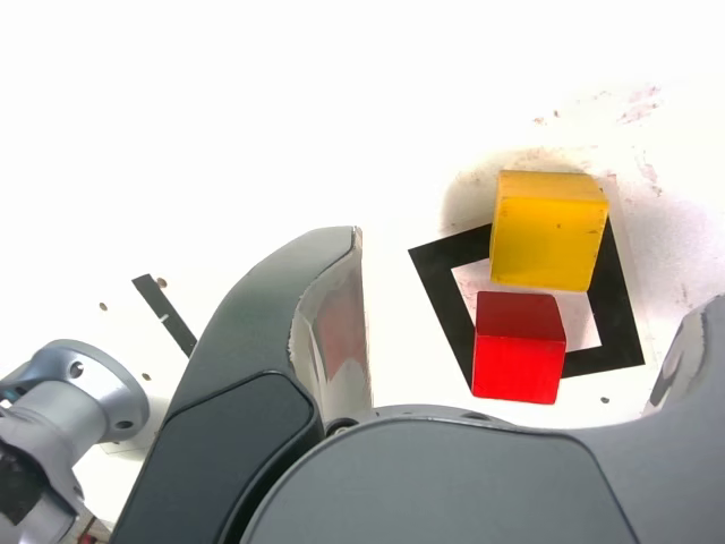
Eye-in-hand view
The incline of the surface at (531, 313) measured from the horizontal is 90 degrees.
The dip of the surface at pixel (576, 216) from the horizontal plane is 3 degrees.
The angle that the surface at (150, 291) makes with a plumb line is 90 degrees.
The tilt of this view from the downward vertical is 32 degrees.
